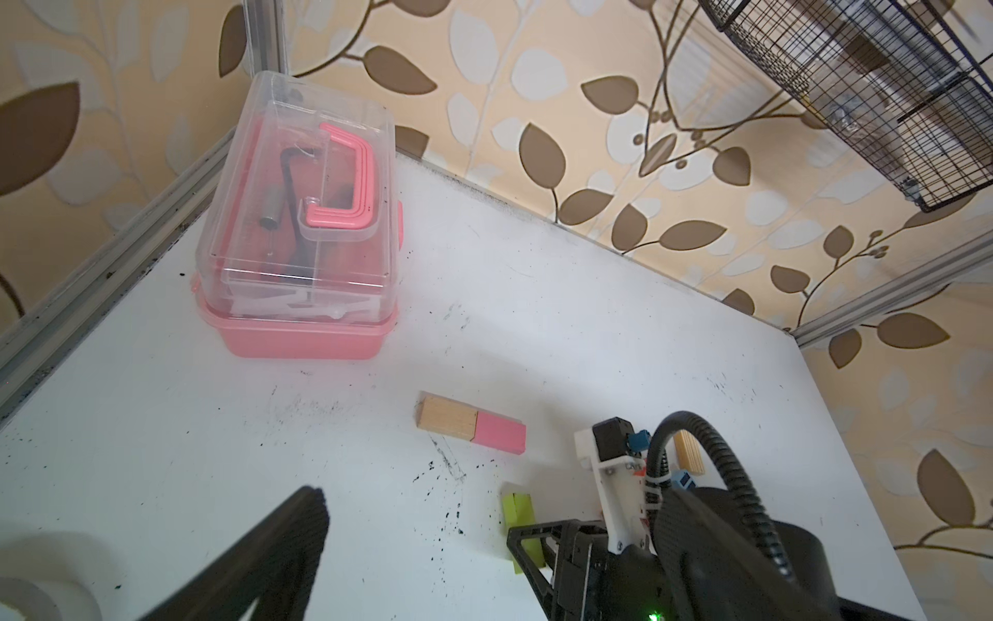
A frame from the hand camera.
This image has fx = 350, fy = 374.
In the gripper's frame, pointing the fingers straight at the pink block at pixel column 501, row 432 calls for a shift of 0.7 centimeters to the right and 19.3 centimeters down.
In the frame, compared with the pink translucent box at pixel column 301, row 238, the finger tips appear lower.
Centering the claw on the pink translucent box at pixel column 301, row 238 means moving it 16.2 centimeters to the left and 0.7 centimeters up.
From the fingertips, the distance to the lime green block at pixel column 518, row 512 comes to 28.7 centimeters.
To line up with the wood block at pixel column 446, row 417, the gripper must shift left.
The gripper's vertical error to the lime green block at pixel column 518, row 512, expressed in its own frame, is 23.7 centimeters down.
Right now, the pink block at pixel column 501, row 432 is 29.1 centimeters from the gripper tips.
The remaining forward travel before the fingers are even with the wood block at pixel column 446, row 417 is 21.2 centimeters.
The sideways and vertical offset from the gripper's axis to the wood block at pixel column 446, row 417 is 5.1 centimeters to the left and 16.9 centimeters down.
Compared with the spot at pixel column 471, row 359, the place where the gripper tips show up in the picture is lower.
